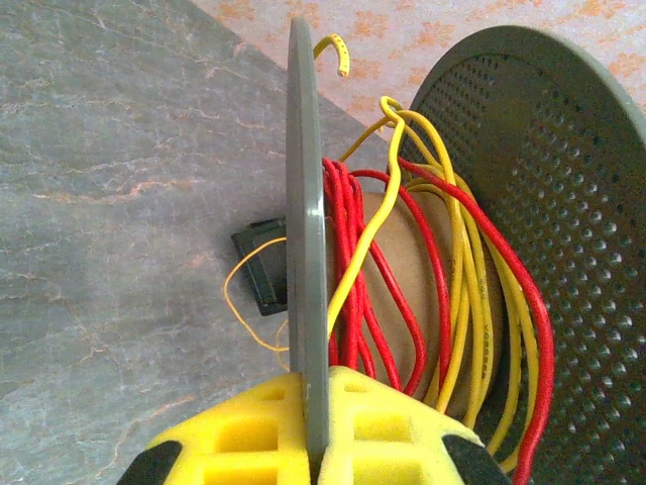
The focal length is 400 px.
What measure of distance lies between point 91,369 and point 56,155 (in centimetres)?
22.5

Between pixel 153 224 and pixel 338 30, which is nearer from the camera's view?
pixel 153 224

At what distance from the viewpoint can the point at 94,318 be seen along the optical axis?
41.9 cm

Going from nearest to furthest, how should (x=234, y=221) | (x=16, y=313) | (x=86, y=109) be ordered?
(x=16, y=313) < (x=86, y=109) < (x=234, y=221)

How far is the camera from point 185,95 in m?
0.516

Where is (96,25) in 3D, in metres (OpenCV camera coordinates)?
(-0.250, -0.246, 0.444)

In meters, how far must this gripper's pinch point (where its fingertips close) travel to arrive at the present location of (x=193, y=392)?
0.453

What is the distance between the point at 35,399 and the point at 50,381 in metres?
0.019

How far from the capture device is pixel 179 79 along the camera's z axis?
20.15 inches

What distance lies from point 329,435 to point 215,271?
0.486 meters

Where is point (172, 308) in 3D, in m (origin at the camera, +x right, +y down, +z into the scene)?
(-0.177, 0.079, 0.480)

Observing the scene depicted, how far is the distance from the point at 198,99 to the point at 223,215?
0.159 metres

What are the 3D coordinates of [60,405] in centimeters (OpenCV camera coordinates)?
(-25.7, 16.1, 39.1)

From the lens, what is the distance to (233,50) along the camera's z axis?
1.900 feet

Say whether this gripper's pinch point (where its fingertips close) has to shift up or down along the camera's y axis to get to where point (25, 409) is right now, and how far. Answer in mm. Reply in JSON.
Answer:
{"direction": "down", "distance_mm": 122}

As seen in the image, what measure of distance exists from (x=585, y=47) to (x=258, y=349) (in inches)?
24.75

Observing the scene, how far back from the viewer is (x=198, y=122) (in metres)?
0.527

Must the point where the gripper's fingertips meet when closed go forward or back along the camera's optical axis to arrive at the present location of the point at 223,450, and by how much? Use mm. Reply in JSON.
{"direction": "back", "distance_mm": 29}

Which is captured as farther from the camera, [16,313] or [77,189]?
[77,189]

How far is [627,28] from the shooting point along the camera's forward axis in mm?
516

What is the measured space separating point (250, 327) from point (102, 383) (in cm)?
19.7

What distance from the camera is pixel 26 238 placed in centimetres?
38.2

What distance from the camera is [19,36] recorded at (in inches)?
15.41

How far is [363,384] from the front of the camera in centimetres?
8.2

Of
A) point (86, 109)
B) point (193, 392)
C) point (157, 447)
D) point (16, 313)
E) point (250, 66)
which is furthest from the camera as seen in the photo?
point (250, 66)

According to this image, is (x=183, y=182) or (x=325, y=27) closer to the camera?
(x=183, y=182)

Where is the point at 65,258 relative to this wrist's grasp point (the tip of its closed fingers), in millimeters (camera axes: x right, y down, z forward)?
(-261, -20, 310)
